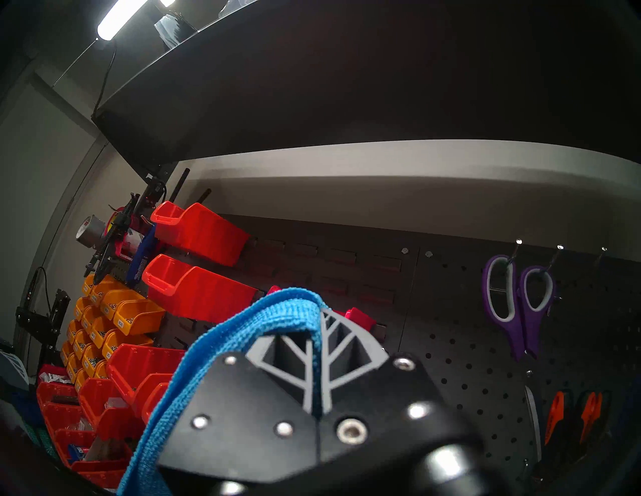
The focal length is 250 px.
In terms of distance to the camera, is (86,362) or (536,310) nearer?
(536,310)

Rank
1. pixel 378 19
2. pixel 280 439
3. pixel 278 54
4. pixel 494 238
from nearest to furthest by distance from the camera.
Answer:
pixel 280 439
pixel 378 19
pixel 278 54
pixel 494 238

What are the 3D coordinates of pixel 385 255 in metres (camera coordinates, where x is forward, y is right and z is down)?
(0.381, 0.110, 0.014)

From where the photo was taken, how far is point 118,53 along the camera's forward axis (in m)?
1.573

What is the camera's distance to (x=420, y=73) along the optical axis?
0.313 metres

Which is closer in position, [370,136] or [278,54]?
[278,54]

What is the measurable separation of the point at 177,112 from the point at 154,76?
0.354ft

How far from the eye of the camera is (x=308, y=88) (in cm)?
39.7

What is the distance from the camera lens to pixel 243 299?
0.417 m

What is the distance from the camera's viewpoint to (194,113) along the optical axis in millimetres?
529

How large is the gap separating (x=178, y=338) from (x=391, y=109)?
603 mm

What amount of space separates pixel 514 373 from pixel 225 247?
48.7 cm

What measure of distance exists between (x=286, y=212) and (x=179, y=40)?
44.5 centimetres

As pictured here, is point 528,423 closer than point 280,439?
No

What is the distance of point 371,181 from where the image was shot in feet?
1.943

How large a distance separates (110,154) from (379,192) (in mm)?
2243

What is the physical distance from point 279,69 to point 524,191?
1.694 ft

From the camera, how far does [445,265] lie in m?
0.337

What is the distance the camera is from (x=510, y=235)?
0.411 metres

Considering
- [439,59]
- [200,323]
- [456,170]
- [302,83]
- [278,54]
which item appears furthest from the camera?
[456,170]

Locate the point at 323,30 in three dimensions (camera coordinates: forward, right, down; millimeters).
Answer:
(292, 10, -295)

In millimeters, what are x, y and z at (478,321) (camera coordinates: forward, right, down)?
(289, 208, 97)

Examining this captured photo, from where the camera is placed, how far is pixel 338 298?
14.95 inches
